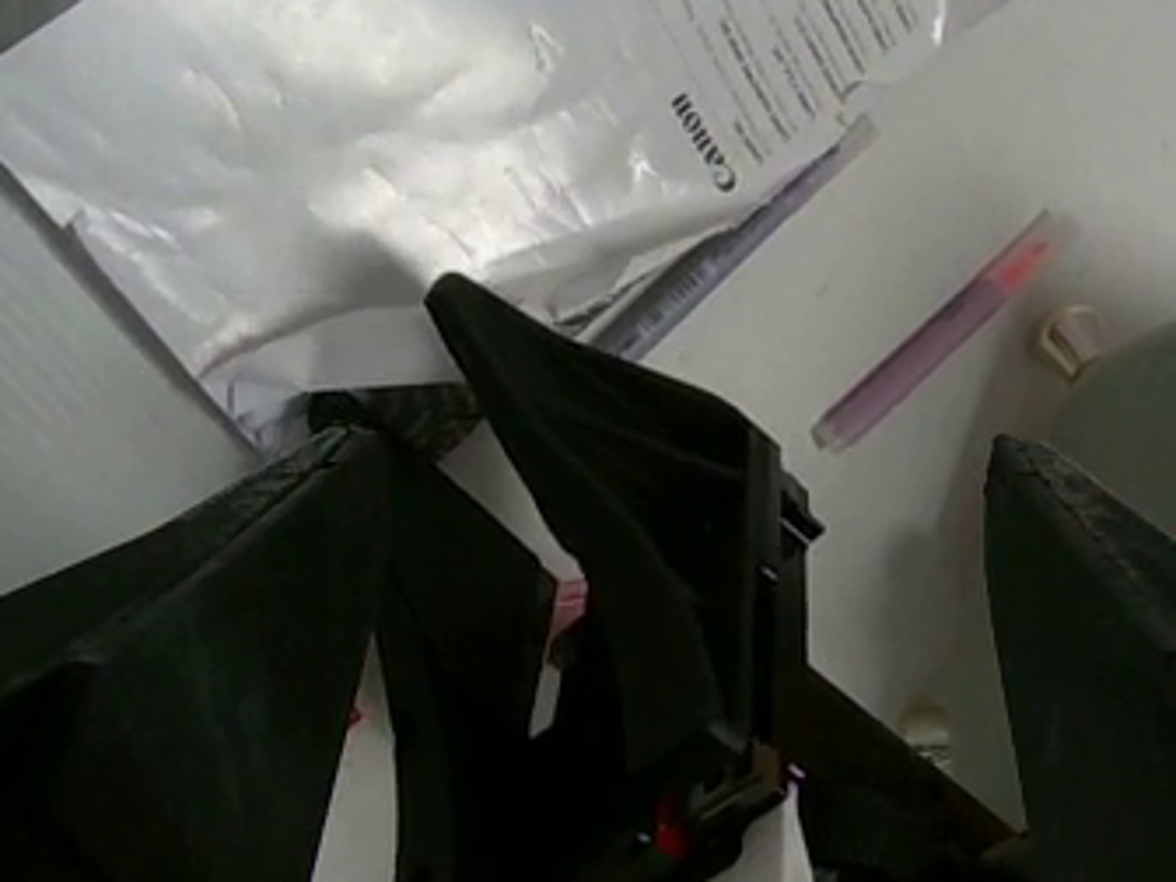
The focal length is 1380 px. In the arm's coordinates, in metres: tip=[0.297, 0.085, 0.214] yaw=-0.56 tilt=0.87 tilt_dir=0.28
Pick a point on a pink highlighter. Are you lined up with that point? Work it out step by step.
Pink highlighter: pixel (1009, 274)
Where the gripper would land if it went straight down: (155, 186)
Gap right in the image ≈ 0.276 m
Gap up in the image ≈ -0.064 m
Image right, in the arm's axes = (cos(yaw), sin(yaw)) = (cos(-0.56), sin(-0.56)) = (0.847, -0.531)
Image up, in the arm's axes = (-sin(yaw), cos(yaw)) = (0.531, 0.847)
Move = gap right · image right + gap up · image up = 0.276 · (0.847, -0.531) + (-0.064) · (0.531, 0.847) = (0.200, -0.201) m
Target = tip + move = (0.297, 0.085) + (0.200, -0.201) = (0.497, -0.116) m
Length of the move = √(0.200² + (-0.201)²) = 0.284 m
Lined up (within 0.02 m)? 0.284 ≥ 0.02, so no
